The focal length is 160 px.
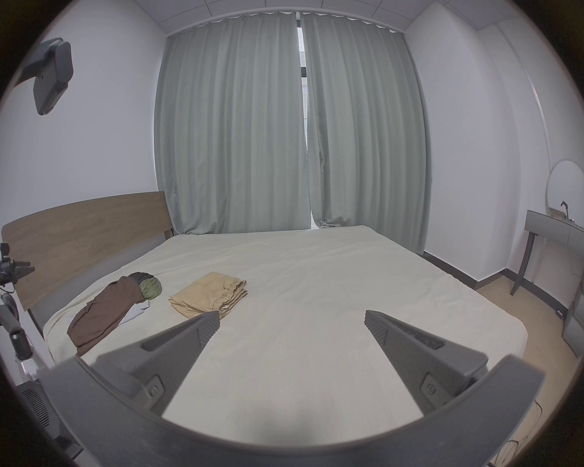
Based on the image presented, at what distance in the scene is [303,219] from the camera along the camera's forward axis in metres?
1.482

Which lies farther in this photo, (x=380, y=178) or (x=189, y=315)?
(x=380, y=178)

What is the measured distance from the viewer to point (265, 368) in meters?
0.295

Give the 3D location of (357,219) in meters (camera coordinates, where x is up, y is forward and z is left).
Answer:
(0.149, 1.523, -0.673)

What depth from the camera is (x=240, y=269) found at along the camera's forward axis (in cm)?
76.1

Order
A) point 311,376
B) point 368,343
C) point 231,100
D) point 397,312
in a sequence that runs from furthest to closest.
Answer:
point 231,100 > point 397,312 > point 368,343 > point 311,376

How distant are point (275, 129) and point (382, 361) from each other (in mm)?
1584

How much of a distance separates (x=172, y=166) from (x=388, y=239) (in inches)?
80.22

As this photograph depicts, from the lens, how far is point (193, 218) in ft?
4.636

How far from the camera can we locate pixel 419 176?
4.270ft

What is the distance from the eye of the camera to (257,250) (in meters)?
1.015

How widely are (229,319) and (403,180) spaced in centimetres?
176.6

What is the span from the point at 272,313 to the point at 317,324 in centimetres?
14.5

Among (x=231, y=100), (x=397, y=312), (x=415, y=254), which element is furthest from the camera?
(x=231, y=100)

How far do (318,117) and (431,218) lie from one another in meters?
1.564

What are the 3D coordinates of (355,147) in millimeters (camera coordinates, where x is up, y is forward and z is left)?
(789, 1258, -582)

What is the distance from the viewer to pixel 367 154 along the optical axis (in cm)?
128.2

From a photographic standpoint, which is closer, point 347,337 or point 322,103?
point 347,337

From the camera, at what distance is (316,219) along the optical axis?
1.499 meters

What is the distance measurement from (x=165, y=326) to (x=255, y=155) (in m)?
1.339

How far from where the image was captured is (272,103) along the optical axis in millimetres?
1149

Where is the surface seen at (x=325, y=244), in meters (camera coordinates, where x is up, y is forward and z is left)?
(-0.070, 1.062, -0.238)

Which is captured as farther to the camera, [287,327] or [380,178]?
[380,178]
